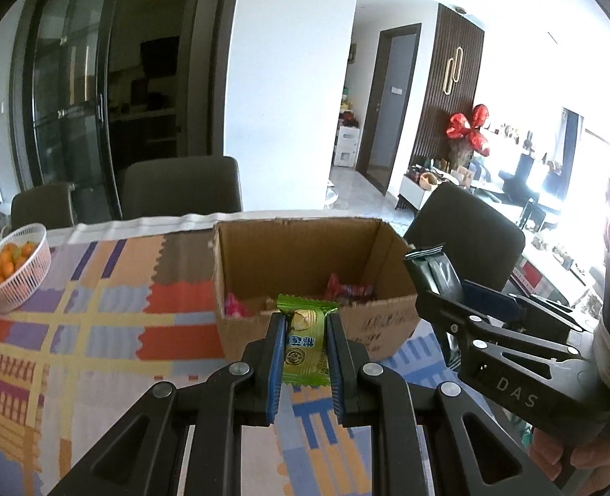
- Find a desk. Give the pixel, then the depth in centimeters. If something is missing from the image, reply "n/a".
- 100,348, 27.3 centimetres
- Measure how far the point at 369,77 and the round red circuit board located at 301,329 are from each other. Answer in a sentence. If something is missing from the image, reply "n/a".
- n/a
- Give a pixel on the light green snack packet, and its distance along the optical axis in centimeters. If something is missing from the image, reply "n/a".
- 305,340, 11.3 centimetres
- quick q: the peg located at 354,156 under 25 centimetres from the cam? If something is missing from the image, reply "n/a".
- n/a
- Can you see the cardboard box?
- yes
